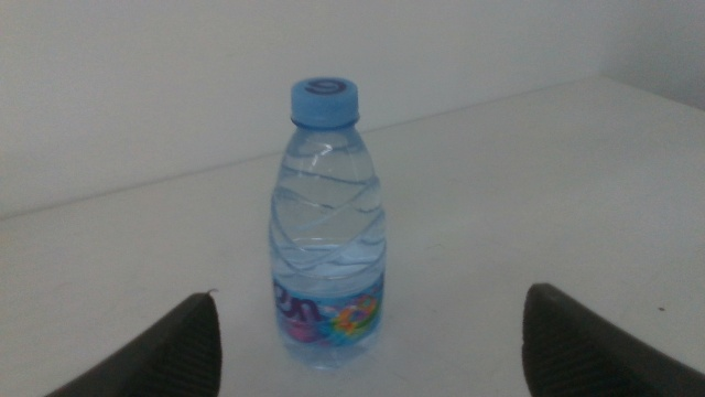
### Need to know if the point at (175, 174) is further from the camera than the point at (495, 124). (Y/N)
N

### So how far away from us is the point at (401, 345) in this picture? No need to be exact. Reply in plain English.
It's roughly 309 millimeters from the lens.

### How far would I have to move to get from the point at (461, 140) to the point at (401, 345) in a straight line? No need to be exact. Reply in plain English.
My estimate is 309 millimeters.

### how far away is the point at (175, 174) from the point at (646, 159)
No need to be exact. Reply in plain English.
I'd say 476 millimeters.

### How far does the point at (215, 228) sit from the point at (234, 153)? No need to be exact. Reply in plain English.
I'd say 126 millimeters.

